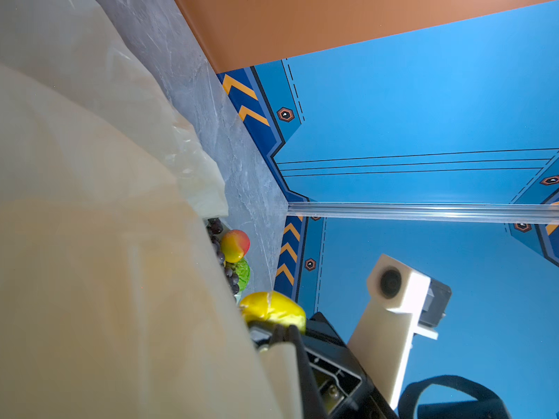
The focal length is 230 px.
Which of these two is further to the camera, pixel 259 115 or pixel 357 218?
pixel 357 218

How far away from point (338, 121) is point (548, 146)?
488mm

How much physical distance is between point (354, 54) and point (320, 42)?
0.226ft

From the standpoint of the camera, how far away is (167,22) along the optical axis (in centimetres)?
39.1

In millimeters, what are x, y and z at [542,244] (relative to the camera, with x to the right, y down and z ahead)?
(796, 100, 687)

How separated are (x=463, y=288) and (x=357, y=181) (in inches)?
17.60

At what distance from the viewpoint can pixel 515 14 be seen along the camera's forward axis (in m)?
0.346

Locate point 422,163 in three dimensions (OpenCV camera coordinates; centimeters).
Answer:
(41.2, -12.4, 65.8)

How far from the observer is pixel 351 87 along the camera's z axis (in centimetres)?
50.5

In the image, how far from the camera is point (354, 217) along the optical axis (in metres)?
0.919

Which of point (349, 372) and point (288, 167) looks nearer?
point (349, 372)

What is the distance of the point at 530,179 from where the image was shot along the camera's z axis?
623 mm

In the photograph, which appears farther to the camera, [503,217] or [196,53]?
[503,217]

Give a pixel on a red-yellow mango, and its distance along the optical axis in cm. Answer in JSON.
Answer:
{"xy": [235, 245], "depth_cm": 39.6}

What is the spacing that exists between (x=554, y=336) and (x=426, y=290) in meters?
0.807

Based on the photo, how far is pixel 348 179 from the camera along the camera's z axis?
79.4 centimetres

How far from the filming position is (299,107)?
0.582 m

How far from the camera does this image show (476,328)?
66.1 centimetres
